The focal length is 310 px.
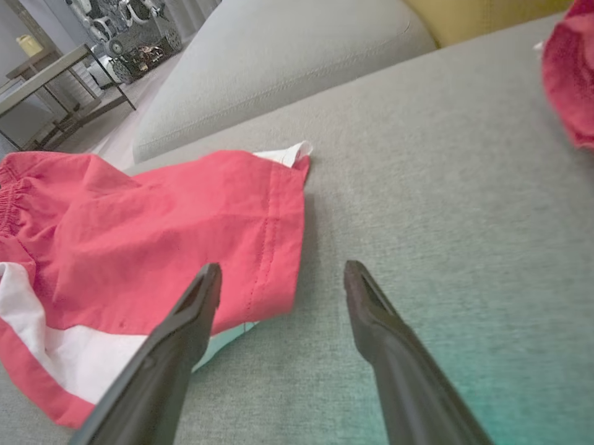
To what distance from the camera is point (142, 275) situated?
168mm

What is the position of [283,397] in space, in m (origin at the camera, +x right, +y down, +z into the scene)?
(-0.006, 0.073, 0.120)

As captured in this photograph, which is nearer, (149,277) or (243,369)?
(243,369)

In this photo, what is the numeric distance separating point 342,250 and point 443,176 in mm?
67

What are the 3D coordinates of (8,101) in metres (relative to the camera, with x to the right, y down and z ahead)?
(-1.600, -0.680, 1.602)

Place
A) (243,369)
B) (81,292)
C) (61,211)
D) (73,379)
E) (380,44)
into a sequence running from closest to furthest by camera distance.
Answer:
(243,369) → (73,379) → (81,292) → (61,211) → (380,44)

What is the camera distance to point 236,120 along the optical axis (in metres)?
0.51

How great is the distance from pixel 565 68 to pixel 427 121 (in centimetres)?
7.0

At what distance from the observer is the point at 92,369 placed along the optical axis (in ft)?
0.52

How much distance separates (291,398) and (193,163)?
149mm

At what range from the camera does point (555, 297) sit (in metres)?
0.11

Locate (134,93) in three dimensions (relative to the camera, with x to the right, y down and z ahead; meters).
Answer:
(-1.332, -1.064, 2.495)

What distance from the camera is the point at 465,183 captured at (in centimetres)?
15.9

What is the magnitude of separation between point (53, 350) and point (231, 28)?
761mm

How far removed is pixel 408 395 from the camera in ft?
0.21

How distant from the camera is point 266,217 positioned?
150 millimetres

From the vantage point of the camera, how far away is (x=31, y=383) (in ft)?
0.49

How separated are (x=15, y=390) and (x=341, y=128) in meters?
0.29

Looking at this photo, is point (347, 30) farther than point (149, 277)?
Yes

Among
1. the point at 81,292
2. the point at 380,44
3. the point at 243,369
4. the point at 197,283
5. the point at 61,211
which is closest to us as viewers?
the point at 197,283

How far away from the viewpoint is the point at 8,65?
7.840ft

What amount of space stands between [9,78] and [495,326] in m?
3.36

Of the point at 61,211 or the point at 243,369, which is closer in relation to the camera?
the point at 243,369
